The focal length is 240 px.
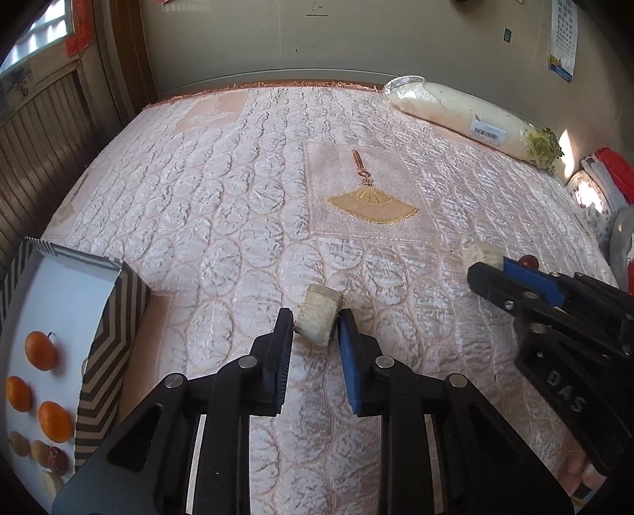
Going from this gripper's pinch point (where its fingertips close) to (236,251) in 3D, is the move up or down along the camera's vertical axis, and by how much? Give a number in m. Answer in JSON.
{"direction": "up", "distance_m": 0.040}

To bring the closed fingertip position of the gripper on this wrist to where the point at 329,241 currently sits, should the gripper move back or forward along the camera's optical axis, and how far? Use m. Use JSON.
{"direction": "forward", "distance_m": 0.039}

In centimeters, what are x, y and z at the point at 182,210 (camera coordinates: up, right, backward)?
(4.2, -11.1, -18.4)

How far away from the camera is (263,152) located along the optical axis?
23.2 cm

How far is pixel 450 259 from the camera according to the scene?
164mm

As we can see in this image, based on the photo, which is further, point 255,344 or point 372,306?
point 372,306

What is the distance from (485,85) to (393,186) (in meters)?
0.695

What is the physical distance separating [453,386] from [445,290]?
0.099 metres

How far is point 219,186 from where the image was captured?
199 millimetres

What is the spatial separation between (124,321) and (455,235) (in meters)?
0.247

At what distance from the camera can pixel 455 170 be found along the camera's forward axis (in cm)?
23.2

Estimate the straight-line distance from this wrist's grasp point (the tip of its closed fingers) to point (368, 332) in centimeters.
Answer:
3.3

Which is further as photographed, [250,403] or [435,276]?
[435,276]

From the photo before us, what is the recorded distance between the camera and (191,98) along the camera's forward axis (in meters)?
0.358

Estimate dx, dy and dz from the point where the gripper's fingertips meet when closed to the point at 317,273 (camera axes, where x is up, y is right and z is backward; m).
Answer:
(0.025, 0.003, -0.024)

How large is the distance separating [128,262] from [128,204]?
8.1cm

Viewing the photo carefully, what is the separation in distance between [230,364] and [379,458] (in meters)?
0.094

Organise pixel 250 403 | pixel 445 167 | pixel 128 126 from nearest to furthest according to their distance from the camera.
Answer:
pixel 250 403 < pixel 445 167 < pixel 128 126

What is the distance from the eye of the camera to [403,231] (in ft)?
0.580

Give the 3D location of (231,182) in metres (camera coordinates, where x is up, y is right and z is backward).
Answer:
(0.068, -0.073, -0.203)

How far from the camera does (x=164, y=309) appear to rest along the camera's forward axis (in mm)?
135

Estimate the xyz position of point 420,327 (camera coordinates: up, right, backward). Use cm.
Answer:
(-4.2, 6.5, -13.5)

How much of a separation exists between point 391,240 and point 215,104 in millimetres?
355

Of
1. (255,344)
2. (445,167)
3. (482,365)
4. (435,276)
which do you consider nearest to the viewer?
(255,344)

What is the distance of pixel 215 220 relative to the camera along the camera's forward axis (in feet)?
0.582

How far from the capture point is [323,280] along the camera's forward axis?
0.501 ft
